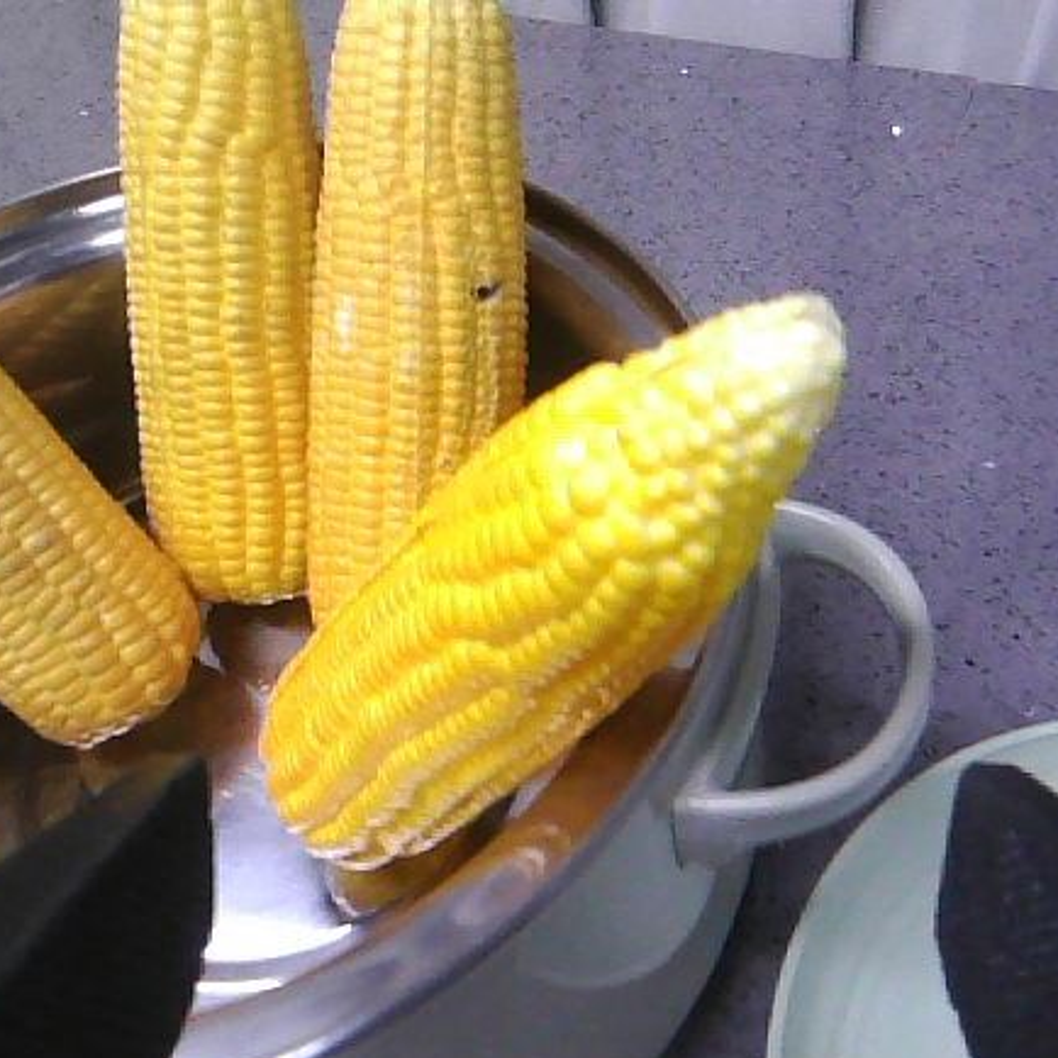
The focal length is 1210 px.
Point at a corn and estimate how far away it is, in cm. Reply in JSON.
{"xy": [593, 537], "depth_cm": 16.9}
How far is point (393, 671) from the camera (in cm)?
21.0
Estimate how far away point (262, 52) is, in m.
0.272
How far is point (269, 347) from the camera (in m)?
0.292
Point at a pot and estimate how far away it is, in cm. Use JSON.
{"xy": [469, 1025], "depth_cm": 20.3}
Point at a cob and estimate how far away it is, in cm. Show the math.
Position in the image: (218, 152)
Edge pixels: (130, 301), (308, 301)
Apparent size = 308 − 130 = 178 px
Physical size ≈ 4.2 cm
Depth = focal length × physical size ÷ apparent size = 1210 × 4.2 ÷ 178 = 28.6 cm
